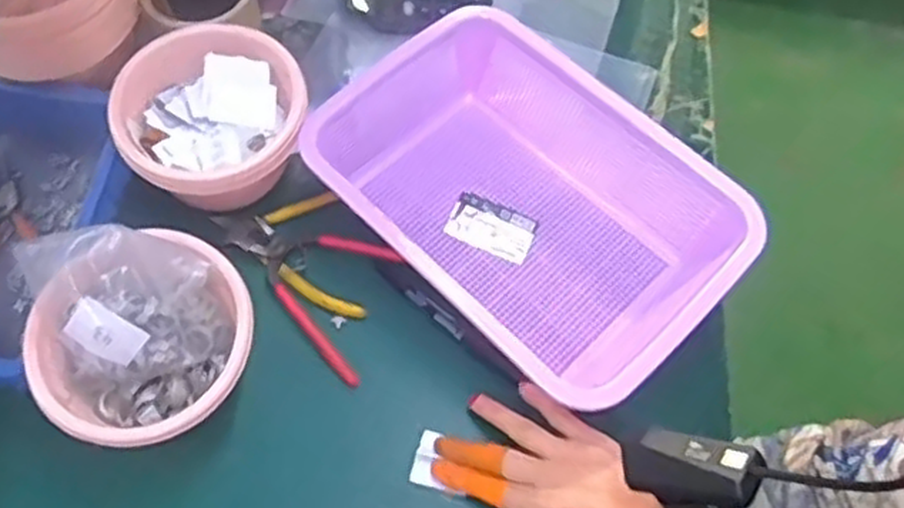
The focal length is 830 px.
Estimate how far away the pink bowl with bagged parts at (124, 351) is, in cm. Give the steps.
Edges: (22, 337), (253, 337)
Real size ~ 16.5 cm
Size in pixels = 253 - 22 = 231 px
Depth = focal length * real size / size in pixels = 830 * 16.5 / 231 = 59.3 cm
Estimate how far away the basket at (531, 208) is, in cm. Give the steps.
Edges: (391, 51), (685, 340)
Real size ~ 32.9 cm
Size in pixels = sqrt((685 - 391)**2 + (340 - 51)**2) = 412 px
Depth = focal length * real size / size in pixels = 830 * 32.9 / 412 = 66.3 cm
